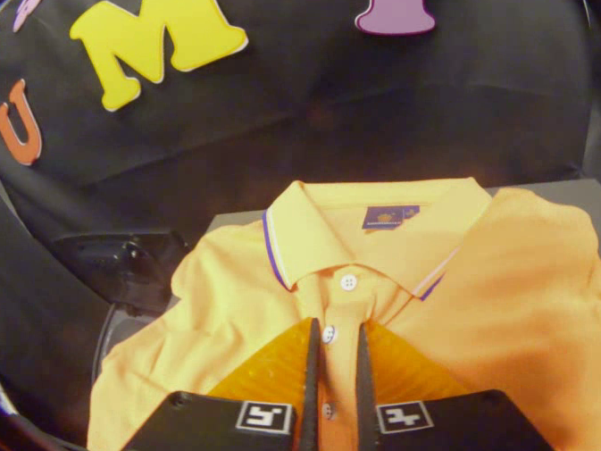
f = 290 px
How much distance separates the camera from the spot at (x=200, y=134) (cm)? 55.6 cm
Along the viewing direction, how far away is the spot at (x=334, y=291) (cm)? 17.4 cm
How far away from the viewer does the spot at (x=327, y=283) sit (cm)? 17.9 cm
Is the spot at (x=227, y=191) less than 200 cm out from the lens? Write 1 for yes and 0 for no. 1
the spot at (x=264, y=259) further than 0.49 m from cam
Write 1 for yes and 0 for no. 0
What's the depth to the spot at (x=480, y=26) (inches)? 12.5 in
